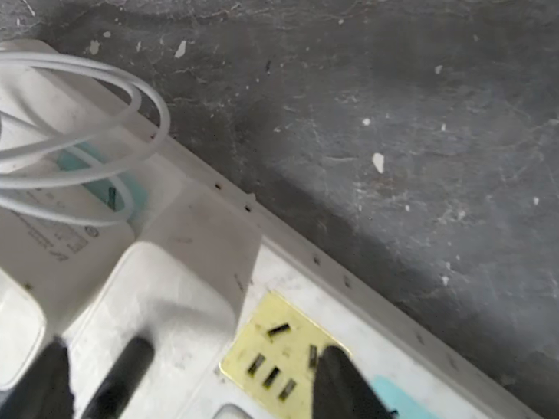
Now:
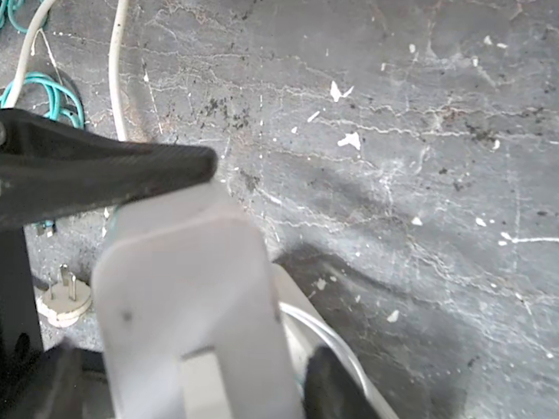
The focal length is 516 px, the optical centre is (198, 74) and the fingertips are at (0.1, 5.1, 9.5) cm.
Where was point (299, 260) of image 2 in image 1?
[63, 28]
